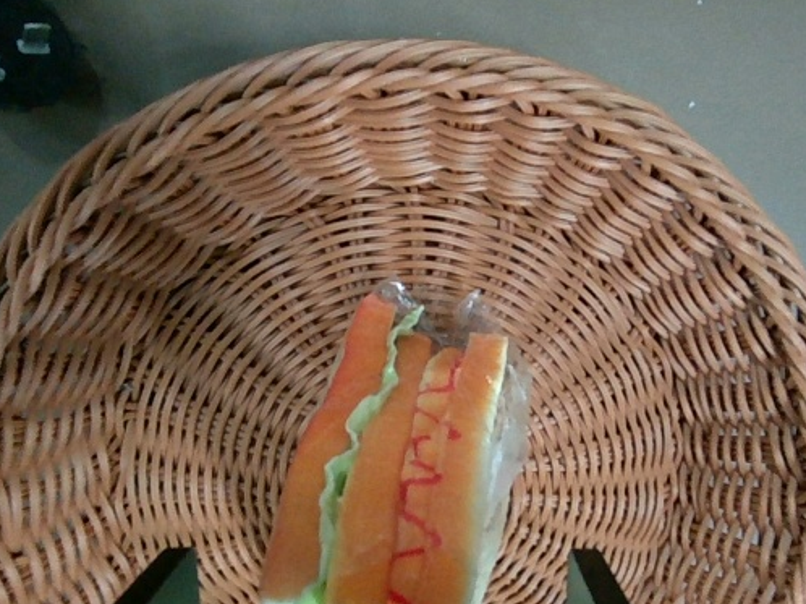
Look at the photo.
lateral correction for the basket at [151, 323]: Left.
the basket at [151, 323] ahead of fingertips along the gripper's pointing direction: 66 millimeters.
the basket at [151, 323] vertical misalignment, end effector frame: Up: 55 millimeters.
